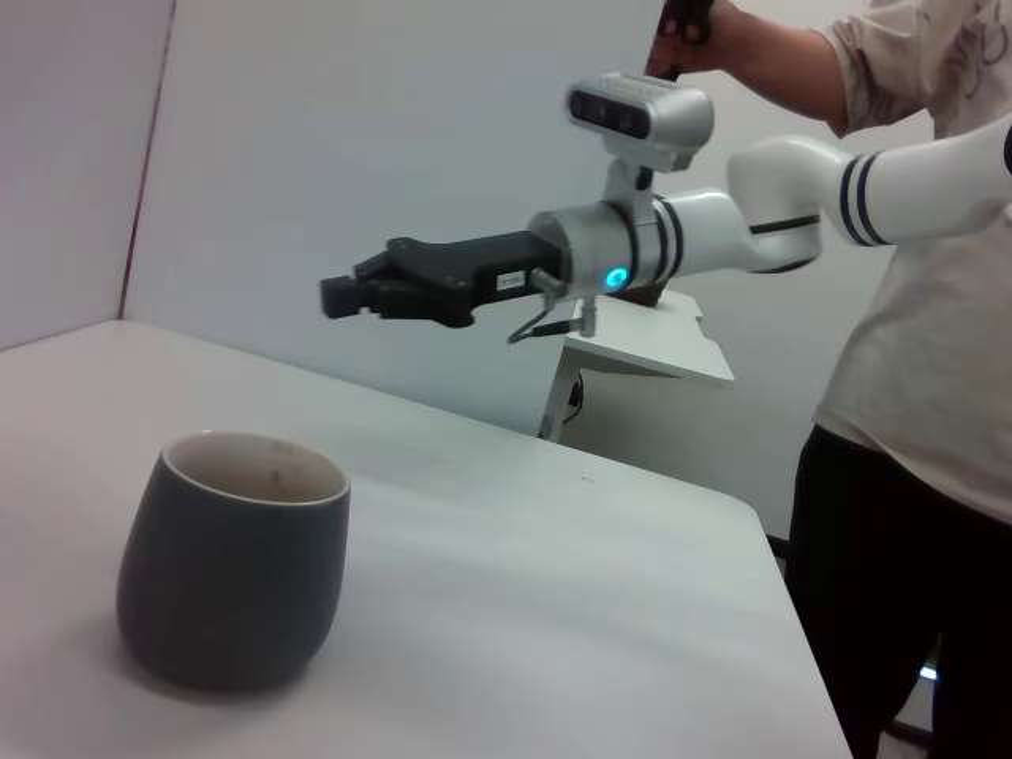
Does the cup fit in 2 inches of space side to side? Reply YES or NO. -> NO
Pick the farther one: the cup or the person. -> the person
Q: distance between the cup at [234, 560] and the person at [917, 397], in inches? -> 26.2 inches
